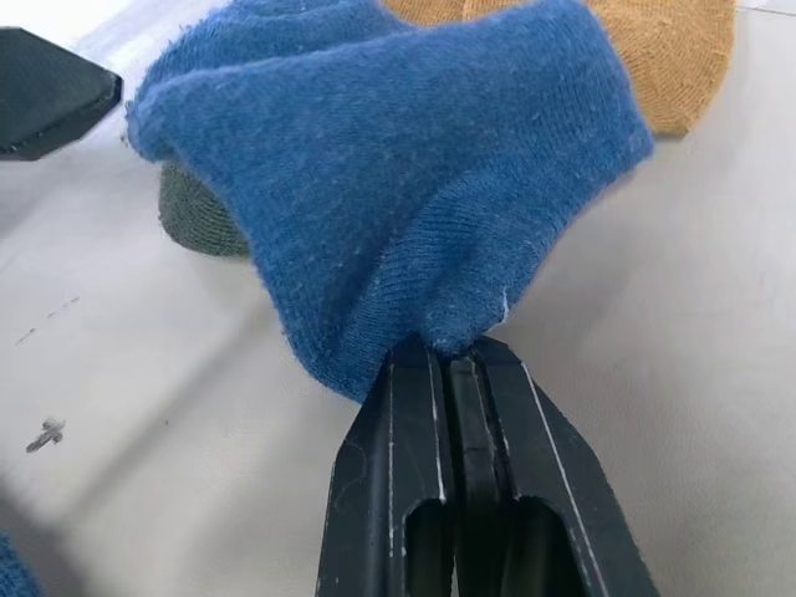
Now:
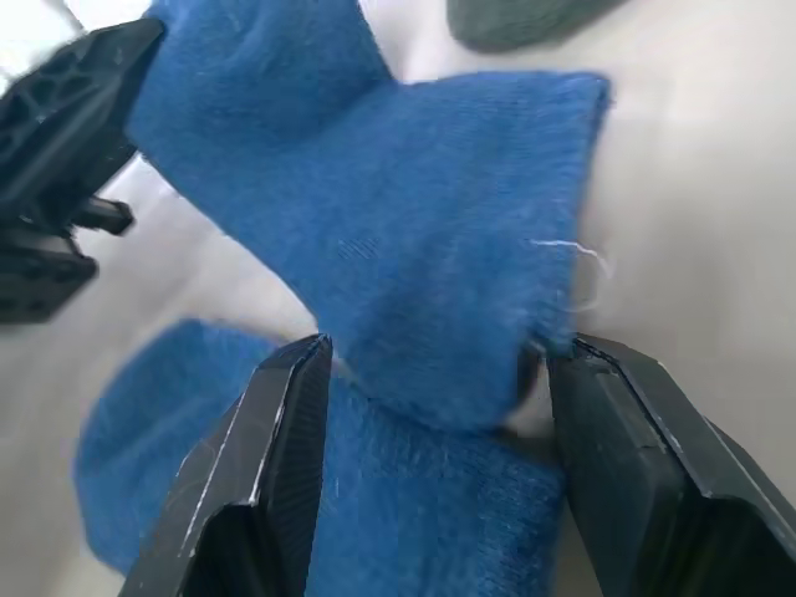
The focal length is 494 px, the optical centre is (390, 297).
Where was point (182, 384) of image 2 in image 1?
out of view
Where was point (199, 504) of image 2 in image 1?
on the gripper
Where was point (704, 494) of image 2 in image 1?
on the gripper
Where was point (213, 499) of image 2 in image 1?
on the gripper
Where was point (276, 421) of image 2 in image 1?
on the gripper
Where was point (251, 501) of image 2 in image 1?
on the gripper
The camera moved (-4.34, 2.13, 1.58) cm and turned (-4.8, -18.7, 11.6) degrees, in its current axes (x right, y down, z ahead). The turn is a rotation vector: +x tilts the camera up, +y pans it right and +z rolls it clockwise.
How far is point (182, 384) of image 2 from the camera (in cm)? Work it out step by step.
In image 1: out of view, so can't triangulate
Depth by eye ≈ 15.3 cm
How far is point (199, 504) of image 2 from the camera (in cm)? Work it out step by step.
In image 1: it moves with the camera, so can't triangulate
Depth by eye ≈ 5.9 cm
